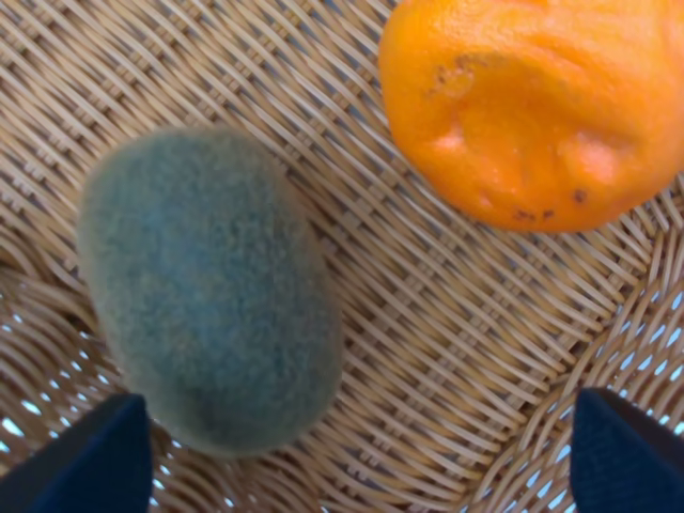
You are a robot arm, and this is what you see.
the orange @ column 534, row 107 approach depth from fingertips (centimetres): 2.9
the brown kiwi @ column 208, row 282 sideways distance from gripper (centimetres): left 2.7
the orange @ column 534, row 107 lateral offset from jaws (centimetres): right 3.5
